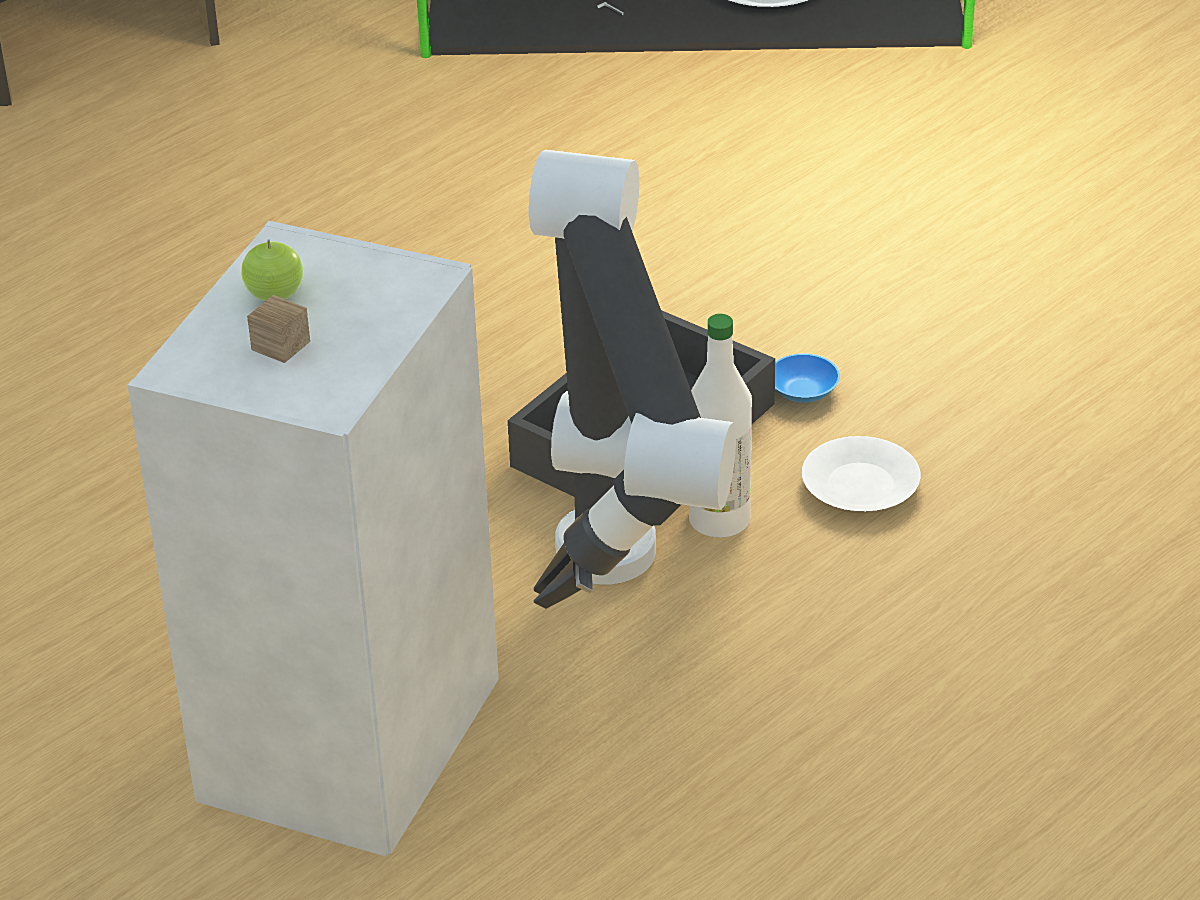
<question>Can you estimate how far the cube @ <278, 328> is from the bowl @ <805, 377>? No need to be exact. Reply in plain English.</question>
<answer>The segment joining the bowl @ <805, 377> and the cube @ <278, 328> has a length of 1.1 m.</answer>
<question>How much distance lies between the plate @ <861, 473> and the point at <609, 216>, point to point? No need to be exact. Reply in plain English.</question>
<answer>The segment joining the plate @ <861, 473> and the point at <609, 216> has a length of 0.7 m.</answer>
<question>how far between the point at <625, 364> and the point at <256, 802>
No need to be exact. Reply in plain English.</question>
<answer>Straight-line distance, the point at <625, 364> to the point at <256, 802>: 0.6 m.</answer>
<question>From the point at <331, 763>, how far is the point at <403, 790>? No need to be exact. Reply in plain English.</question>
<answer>As the crow flies, the point at <331, 763> to the point at <403, 790> is 0.1 m.</answer>
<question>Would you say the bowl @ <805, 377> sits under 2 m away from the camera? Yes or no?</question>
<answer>No.</answer>
